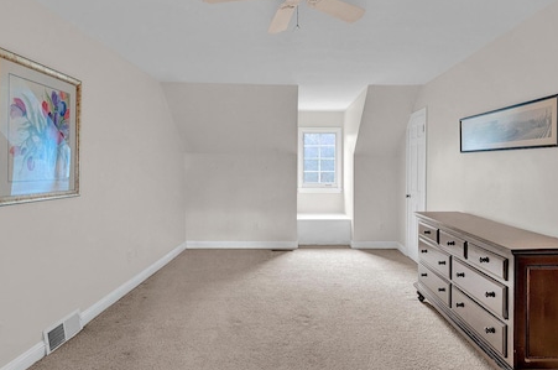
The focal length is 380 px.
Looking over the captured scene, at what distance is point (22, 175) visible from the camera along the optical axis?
2.53m

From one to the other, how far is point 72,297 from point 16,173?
119 centimetres

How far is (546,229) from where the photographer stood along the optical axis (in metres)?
2.41

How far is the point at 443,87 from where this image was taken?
413 centimetres

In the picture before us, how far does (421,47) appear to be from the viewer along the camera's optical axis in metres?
3.29

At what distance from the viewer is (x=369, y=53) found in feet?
11.5

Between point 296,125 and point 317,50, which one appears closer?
point 317,50

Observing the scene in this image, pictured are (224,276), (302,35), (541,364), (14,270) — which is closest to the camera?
(541,364)

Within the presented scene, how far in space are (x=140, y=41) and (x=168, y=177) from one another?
92.3 inches

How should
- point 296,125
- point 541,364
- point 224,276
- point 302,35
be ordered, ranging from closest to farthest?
point 541,364
point 302,35
point 224,276
point 296,125

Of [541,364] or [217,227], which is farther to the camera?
[217,227]

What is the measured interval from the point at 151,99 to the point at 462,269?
3895 millimetres

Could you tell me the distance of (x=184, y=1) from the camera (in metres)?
2.49

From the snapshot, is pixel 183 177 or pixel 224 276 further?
pixel 183 177

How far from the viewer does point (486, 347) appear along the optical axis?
2427mm

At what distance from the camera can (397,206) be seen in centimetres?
592

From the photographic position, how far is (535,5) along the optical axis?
2.34 meters

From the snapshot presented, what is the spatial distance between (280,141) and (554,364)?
4.40m

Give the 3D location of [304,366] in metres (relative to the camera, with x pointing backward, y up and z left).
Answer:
(-2.56, -1.20, -0.18)

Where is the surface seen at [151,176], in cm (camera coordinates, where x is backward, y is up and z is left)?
(-472, 12, 153)

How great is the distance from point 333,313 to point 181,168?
3490 mm

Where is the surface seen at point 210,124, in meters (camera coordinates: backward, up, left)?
(-5.60, 0.90, 0.98)

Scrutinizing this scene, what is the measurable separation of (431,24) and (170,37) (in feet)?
7.01
